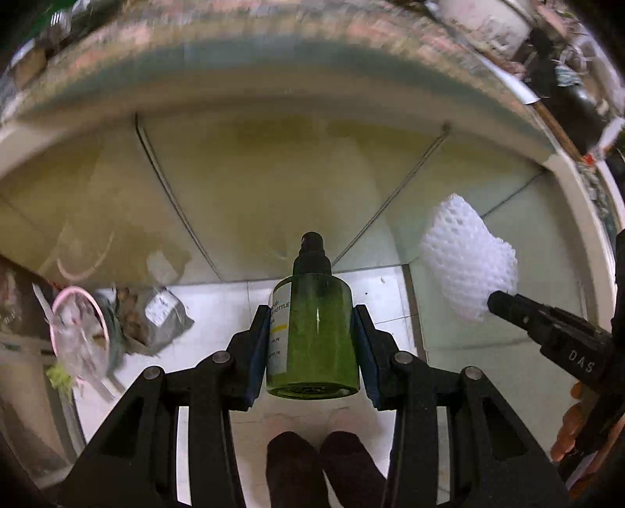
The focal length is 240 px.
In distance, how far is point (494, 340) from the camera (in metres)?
0.504

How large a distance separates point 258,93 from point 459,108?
20.4 cm

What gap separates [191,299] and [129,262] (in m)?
0.337

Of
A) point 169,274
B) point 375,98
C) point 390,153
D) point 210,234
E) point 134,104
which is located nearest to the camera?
point 134,104

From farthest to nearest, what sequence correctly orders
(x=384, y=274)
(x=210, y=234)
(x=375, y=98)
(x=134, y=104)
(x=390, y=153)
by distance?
1. (x=384, y=274)
2. (x=210, y=234)
3. (x=390, y=153)
4. (x=375, y=98)
5. (x=134, y=104)

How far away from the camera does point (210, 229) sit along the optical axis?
401 mm

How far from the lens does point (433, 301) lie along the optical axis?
0.789 metres

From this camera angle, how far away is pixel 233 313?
0.793 meters

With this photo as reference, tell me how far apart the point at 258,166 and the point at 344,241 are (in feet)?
1.143

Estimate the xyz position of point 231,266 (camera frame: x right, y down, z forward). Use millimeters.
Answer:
(-225, 40, 638)

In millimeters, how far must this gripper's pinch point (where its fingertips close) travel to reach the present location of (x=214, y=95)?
180

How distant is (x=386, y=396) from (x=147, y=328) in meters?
0.856

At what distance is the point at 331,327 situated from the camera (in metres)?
0.093

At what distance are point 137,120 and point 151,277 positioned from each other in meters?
0.615

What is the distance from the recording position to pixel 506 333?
1.499ft

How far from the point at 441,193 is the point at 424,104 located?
246 millimetres

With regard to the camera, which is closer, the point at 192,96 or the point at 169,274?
the point at 192,96

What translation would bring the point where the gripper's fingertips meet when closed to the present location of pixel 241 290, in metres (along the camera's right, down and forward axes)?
(-0.254, 0.103, 0.695)

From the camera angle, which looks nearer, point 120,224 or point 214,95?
point 214,95

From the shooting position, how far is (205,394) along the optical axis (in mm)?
56

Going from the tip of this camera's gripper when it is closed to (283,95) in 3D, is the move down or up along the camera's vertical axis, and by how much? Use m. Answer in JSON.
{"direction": "up", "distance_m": 0.165}

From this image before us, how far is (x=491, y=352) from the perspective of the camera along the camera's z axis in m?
0.512

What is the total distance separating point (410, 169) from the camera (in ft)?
1.028

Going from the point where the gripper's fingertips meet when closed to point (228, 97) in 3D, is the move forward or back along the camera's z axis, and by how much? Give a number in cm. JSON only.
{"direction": "forward", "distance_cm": 2.7}

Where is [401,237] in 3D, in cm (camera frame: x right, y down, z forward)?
(23.6, -3.9, 61.0)

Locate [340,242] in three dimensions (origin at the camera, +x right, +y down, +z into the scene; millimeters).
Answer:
(67, -24, 579)

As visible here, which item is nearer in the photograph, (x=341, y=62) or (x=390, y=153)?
(x=341, y=62)
